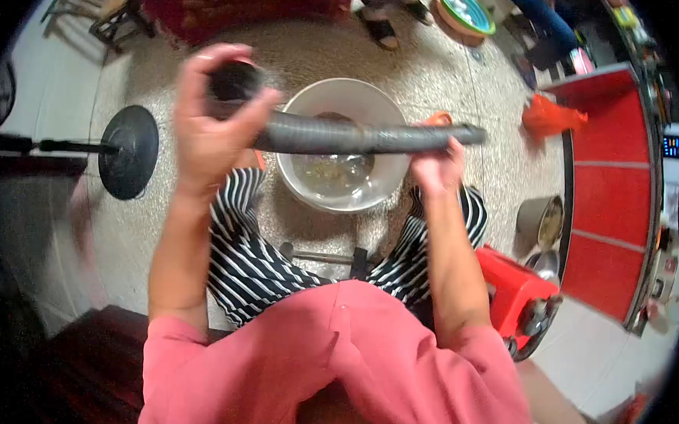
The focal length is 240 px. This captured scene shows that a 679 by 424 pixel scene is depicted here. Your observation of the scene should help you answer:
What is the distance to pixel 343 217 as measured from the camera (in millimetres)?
844

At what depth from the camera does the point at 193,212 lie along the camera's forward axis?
18.5cm

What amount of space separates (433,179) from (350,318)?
24.9cm

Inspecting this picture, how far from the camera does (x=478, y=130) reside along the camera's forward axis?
36.1 cm

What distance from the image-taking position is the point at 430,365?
19.1 cm

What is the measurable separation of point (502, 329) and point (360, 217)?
60.2cm

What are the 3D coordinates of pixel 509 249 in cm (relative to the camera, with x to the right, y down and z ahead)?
(86.1, 18.6, 96.7)

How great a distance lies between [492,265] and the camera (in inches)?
23.73

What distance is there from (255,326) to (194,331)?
7.7cm

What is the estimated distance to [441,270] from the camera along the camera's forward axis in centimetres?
33.3

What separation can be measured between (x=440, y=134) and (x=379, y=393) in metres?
0.347

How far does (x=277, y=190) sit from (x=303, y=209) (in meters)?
0.114

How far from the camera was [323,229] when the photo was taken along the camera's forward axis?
838mm

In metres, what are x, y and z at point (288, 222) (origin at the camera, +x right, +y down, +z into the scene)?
(-0.179, 0.036, 0.820)

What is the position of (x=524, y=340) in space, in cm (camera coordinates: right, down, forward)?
(52.2, 36.0, 43.6)

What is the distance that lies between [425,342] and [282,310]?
0.186 m

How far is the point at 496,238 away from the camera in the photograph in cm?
95.2

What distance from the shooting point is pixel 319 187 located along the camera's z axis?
704 mm
